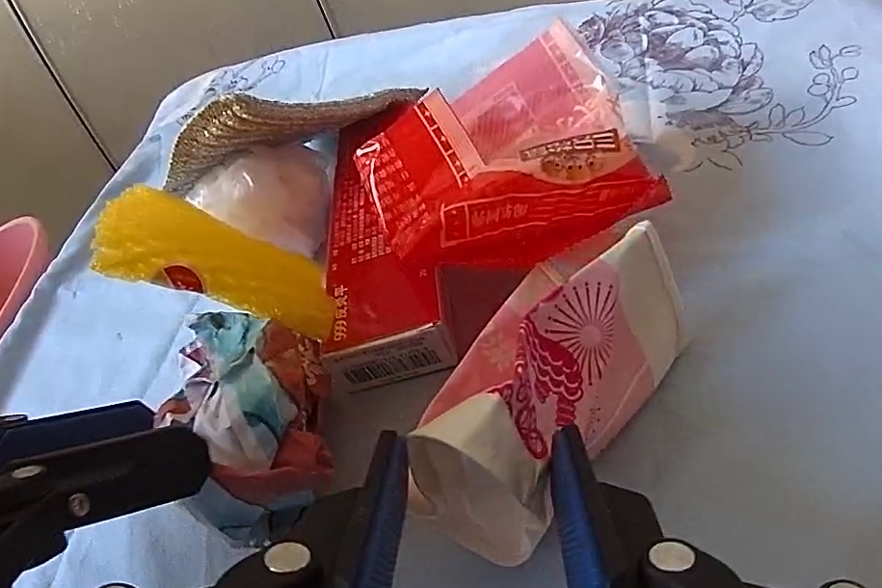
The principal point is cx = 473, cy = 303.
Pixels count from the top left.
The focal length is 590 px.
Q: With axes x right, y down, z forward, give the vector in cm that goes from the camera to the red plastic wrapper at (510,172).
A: (1.0, -3.4, 16.5)
